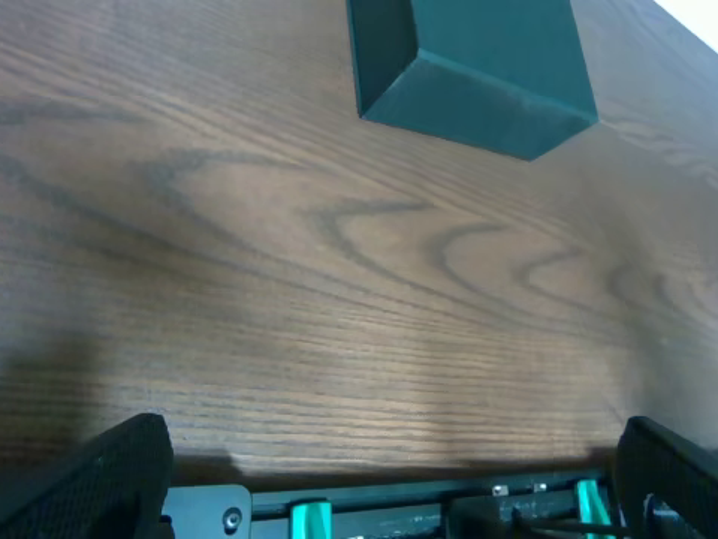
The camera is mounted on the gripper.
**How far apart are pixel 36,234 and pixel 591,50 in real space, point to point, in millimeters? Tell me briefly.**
~655 mm

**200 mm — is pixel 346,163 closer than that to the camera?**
nope

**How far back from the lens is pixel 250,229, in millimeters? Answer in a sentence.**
The camera is 314 mm from pixel 250,229.

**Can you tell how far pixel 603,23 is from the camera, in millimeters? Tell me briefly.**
Somewhere near 661 mm.

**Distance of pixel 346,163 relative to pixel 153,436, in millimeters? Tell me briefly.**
Around 296 mm, point to point.

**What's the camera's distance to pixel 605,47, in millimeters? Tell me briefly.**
About 643 mm.

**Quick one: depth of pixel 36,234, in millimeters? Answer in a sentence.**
The camera is 255 mm from pixel 36,234.

